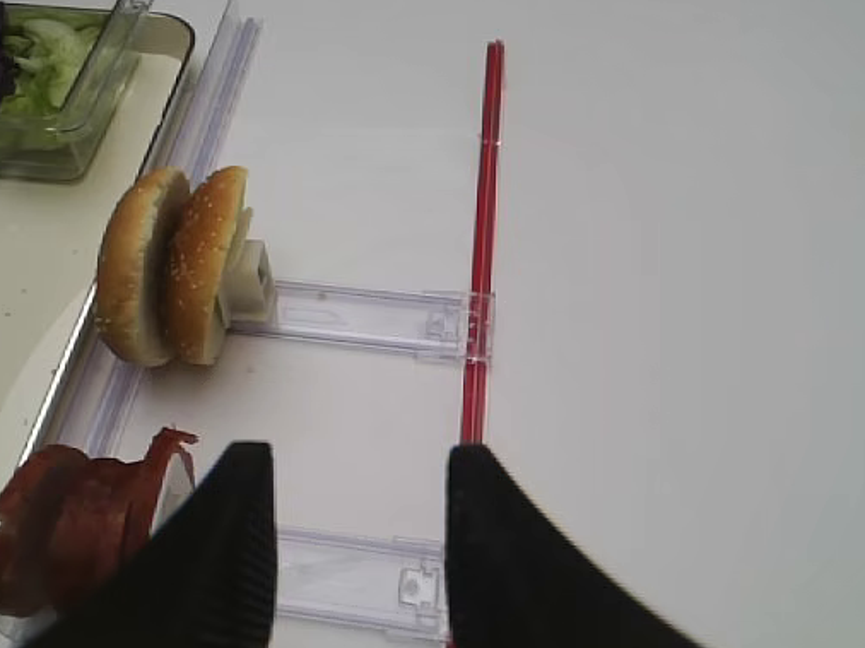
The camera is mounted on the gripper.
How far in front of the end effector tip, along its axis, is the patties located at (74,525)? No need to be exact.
Still 14 centimetres.
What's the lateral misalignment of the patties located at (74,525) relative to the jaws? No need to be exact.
Maybe 10 centimetres left.
